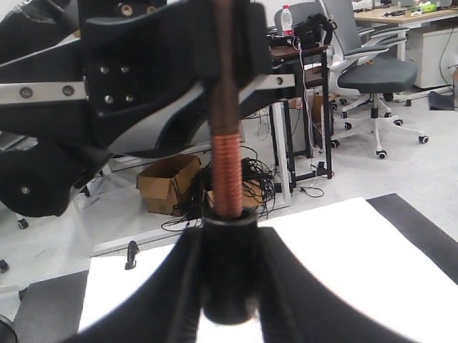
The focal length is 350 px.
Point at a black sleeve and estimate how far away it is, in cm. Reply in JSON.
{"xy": [229, 279], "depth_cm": 10.4}
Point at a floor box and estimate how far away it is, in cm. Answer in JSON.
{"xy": [168, 182], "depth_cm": 201.5}
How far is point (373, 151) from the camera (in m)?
2.396
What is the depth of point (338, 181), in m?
2.130
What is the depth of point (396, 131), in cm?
258.8
